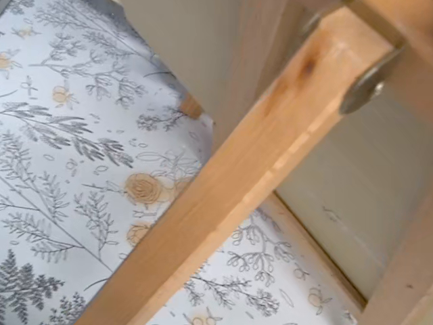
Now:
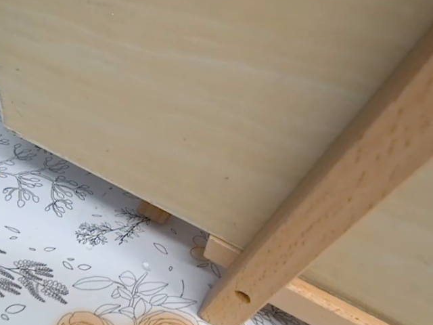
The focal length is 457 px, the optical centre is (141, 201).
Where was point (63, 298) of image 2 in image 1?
[130, 164]
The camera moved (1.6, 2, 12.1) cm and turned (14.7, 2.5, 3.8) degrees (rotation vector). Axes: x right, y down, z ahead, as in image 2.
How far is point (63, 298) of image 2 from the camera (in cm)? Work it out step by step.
Match in image 1: (130, 164)
Lens distortion: small, but non-square pixels can throw off triangulation
Depth by eye ≈ 22.4 cm
